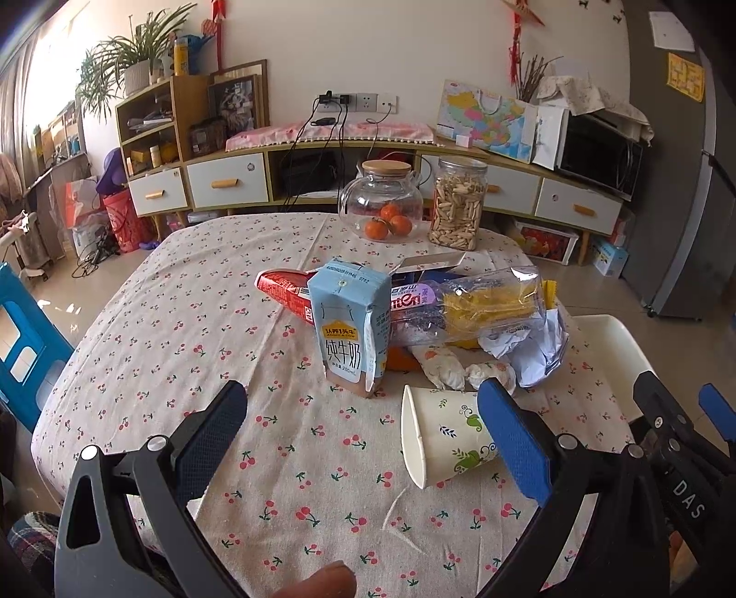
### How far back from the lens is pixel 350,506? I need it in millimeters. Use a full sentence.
From the viewpoint of this photo, pixel 350,506 is 171 millimeters away.

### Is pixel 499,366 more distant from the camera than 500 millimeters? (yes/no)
No

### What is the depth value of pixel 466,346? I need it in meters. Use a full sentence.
Along the camera's viewing axis, pixel 466,346 is 0.288 meters out.

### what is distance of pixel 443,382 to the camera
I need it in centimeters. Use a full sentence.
The range from the camera to pixel 443,382 is 24.8 centimeters.

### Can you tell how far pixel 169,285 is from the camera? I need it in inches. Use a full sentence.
The range from the camera to pixel 169,285 is 15.0 inches.

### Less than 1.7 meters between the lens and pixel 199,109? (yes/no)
Yes

